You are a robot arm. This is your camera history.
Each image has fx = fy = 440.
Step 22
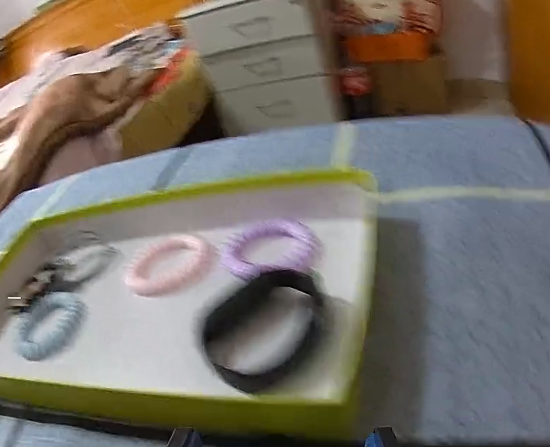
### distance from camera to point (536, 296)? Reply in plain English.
From the lens, point (536, 296) is about 0.18 metres away.

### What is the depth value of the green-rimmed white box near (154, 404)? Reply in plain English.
The z-distance from the camera to the green-rimmed white box near (154, 404) is 0.16 metres.

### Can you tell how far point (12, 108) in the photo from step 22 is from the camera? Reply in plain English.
Looking through the camera, point (12, 108) in the photo from step 22 is about 1.61 metres away.

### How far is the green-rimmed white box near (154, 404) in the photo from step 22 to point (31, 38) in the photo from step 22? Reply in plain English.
The actual distance between the green-rimmed white box near (154, 404) in the photo from step 22 and point (31, 38) in the photo from step 22 is close to 2.26 metres.

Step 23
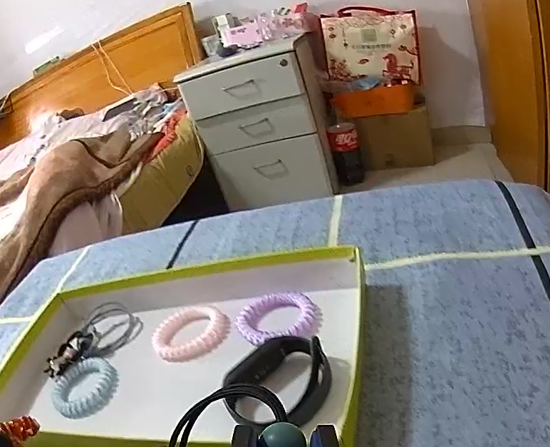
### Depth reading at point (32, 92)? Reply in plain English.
Point (32, 92) sits 1.92 metres from the camera.

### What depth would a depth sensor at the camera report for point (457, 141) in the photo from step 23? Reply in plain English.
The camera sees point (457, 141) in the photo from step 23 at a depth of 1.71 metres.

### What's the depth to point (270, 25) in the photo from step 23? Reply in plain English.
The image puts point (270, 25) in the photo from step 23 at a depth of 1.50 metres.

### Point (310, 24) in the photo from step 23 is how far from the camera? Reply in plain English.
The range from the camera to point (310, 24) in the photo from step 23 is 1.52 metres.

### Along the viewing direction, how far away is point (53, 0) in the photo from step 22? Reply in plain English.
The estimated depth of point (53, 0) in the photo from step 22 from the camera is 1.72 metres.

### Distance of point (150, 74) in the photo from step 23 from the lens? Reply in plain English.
Relative to the camera, point (150, 74) in the photo from step 23 sits at a depth of 1.74 metres.

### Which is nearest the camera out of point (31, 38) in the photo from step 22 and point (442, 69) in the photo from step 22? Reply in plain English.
The nearer to the camera, of point (31, 38) in the photo from step 22 and point (442, 69) in the photo from step 22, is point (442, 69) in the photo from step 22.

